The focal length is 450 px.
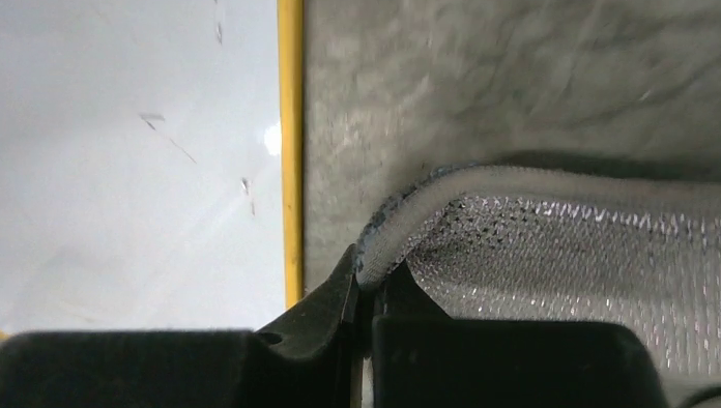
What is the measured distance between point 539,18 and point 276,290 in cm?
14.8

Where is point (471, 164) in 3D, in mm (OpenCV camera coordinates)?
(35, -13, 138)

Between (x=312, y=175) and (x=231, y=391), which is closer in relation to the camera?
(x=231, y=391)

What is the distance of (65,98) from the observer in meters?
0.176

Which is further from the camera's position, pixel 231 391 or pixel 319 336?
pixel 319 336

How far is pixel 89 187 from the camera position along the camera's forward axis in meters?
0.201

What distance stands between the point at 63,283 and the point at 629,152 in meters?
0.274

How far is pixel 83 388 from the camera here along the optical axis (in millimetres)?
32

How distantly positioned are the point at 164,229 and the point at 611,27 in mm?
183

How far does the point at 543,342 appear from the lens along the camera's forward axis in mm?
31

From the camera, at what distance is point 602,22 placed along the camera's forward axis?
106 mm

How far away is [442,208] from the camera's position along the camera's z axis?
127 millimetres

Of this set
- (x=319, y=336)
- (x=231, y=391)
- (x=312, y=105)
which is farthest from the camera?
(x=312, y=105)

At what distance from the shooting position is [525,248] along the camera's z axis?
14.3 centimetres

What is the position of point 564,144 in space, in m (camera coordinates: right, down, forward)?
(0.059, -0.017, 0.125)

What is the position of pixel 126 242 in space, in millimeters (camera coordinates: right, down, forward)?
(-107, 18, 215)

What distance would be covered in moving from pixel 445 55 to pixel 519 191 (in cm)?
4.4

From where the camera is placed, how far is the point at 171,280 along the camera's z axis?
0.220 metres

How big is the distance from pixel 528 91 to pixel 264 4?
0.080 m

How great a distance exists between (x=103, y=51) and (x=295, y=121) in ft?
0.234

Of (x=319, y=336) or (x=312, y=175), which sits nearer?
(x=319, y=336)

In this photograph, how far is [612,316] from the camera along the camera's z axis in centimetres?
15.2

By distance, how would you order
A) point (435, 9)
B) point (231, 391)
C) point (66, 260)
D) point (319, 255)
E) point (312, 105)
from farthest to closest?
point (66, 260)
point (319, 255)
point (312, 105)
point (435, 9)
point (231, 391)
